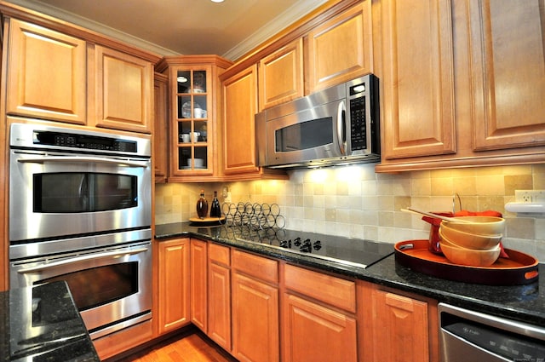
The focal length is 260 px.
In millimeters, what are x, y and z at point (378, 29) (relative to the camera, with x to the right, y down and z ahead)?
(578, -827, 1431)

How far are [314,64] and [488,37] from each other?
2.95 feet

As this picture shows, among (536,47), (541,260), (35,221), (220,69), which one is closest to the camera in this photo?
(536,47)

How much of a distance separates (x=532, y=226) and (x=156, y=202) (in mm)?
2798

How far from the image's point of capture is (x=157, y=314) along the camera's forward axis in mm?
2127

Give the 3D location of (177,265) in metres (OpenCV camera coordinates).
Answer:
(-0.80, 0.71, 2.21)

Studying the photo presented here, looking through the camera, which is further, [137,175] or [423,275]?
[137,175]

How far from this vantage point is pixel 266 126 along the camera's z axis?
78.5 inches

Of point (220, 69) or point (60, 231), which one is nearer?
point (60, 231)

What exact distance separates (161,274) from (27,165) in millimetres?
1177

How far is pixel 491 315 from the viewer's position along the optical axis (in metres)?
0.83

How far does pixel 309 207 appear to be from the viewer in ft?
6.96

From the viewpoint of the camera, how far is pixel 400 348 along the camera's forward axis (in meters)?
1.04

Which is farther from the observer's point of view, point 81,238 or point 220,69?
point 220,69

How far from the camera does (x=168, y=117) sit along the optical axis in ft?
8.23

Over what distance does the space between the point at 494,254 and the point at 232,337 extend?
1.63 meters

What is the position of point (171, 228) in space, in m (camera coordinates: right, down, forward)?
(-0.95, 0.45, 2.46)

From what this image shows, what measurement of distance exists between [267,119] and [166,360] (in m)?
1.99

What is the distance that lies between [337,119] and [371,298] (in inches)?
37.1

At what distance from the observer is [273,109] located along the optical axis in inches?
76.0

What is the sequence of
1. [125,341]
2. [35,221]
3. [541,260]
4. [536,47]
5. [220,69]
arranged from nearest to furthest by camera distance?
[536,47], [541,260], [35,221], [125,341], [220,69]

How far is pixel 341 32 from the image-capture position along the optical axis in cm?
158

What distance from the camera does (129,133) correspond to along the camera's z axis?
206cm
